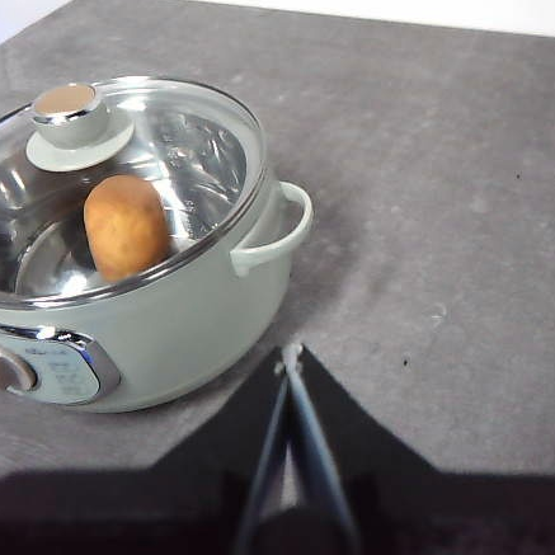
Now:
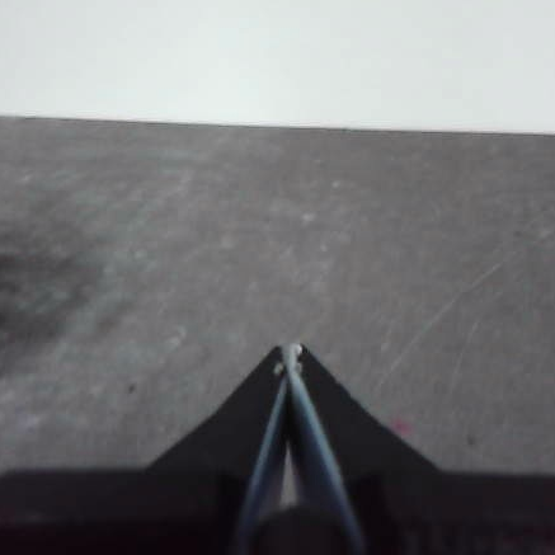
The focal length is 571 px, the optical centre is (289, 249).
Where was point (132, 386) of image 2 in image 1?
[406, 360]
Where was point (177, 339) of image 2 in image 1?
[439, 317]
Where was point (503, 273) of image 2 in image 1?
out of view
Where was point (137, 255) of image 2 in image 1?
[394, 211]
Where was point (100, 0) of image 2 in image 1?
out of view
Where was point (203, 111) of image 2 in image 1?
[445, 11]
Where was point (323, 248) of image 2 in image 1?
out of view
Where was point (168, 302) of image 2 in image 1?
[427, 272]
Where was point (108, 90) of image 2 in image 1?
out of view
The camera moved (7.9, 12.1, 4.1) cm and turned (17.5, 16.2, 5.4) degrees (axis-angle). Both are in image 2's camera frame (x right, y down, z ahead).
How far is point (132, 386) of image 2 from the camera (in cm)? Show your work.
In image 1: (406, 360)
Lens distortion: small
With the camera's turn undone = (406, 360) rotated by (-17.5, -16.2, -5.4) degrees = (265, 550)
Parallax in y = 550 - 386 = 164 px
Pixels from centre = 550 - 249 = 301 px
Depth = (focal length * move down - pixels from centre * move ahead) / parallax = (571 * 12.1 - 301 * 4.1) / 164 = (6909.1 - 1234.1) / 164 = 5675 / 164 = 34.6 cm
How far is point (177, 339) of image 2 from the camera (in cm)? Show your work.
In image 1: (439, 317)
Lens distortion: small
With the camera's turn undone = (439, 317) rotated by (-17.5, -16.2, -5.4) degrees = (293, 493)
Parallax in y = 493 - 339 = 154 px
Pixels from centre = 493 - 249 = 244 px
Depth = (focal length * move down - pixels from centre * move ahead) / parallax = (571 * 12.1 - 244 * 4.1) / 154 = (6909.1 - 1000.4) / 154 = 5908.7 / 154 = 38.4 cm
